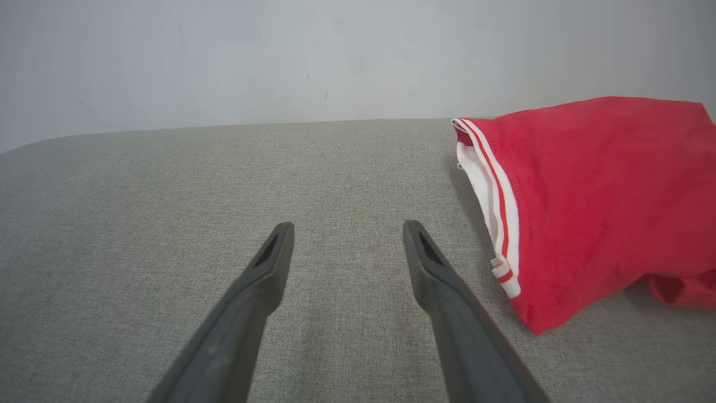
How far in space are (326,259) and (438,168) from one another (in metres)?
0.151

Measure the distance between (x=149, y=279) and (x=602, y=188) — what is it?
283 millimetres

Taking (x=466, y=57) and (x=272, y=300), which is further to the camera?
(x=466, y=57)

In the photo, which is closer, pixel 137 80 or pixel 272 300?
pixel 272 300

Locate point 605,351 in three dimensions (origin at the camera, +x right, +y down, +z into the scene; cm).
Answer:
(13.2, 6.9, 14.2)

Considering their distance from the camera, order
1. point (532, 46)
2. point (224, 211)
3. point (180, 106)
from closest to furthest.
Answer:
1. point (224, 211)
2. point (532, 46)
3. point (180, 106)

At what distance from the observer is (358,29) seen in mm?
450

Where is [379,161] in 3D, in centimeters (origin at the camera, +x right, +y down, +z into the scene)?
(2.1, -6.3, 28.0)

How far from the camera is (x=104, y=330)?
0.503ft

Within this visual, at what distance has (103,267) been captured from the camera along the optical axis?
0.182 m

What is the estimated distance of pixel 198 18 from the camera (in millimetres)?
459

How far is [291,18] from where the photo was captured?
450 mm

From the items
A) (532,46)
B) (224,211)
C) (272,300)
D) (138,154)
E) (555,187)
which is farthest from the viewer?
(532,46)

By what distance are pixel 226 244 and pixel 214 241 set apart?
1.1cm

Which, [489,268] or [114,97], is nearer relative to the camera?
[489,268]

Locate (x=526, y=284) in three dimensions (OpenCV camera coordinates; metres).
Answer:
(0.088, 0.032, 0.144)

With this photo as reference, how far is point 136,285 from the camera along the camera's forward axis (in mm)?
173

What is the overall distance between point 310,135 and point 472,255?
0.230 metres

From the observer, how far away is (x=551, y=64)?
0.440m

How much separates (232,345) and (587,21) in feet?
1.976

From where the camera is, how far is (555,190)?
0.531 ft

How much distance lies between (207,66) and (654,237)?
25.66 inches

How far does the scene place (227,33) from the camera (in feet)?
1.545
